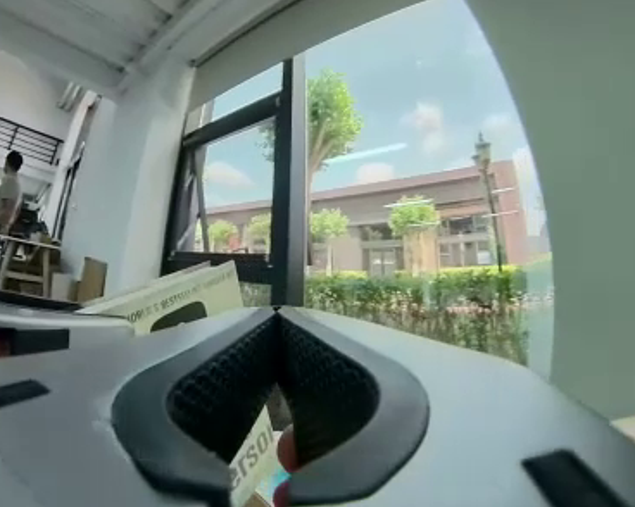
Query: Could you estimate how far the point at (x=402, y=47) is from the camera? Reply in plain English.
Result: That's 2.7 ft.
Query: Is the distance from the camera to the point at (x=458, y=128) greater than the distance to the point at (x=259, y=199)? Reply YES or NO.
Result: NO
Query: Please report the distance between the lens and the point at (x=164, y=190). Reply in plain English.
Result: About 4.7 ft.
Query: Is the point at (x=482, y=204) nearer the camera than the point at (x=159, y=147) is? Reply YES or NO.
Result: YES
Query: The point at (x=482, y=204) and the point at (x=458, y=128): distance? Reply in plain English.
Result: Roughly 0.9 ft in a straight line.
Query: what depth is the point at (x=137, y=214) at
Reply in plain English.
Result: Depth: 4.3 ft.
